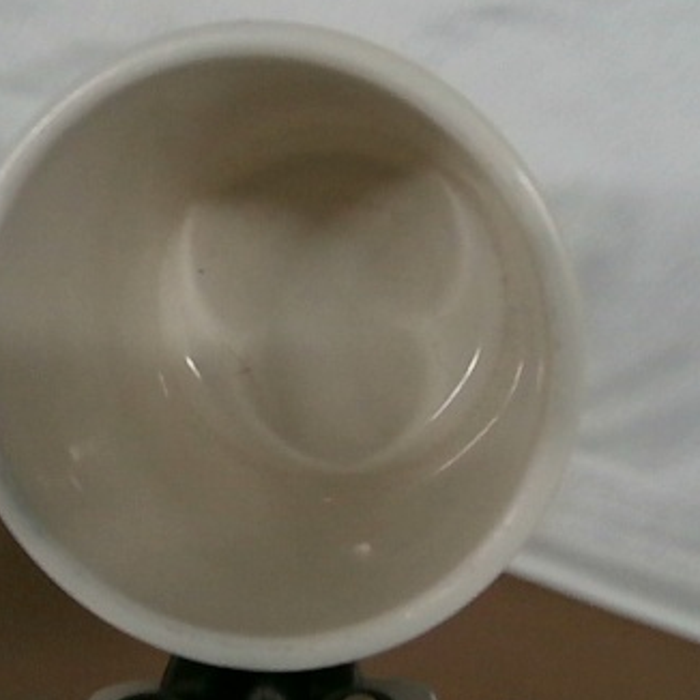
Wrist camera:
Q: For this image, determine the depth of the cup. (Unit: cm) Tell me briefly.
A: Maybe 18.6 cm.
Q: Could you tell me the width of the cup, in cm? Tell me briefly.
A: It's about 9.2 cm across.
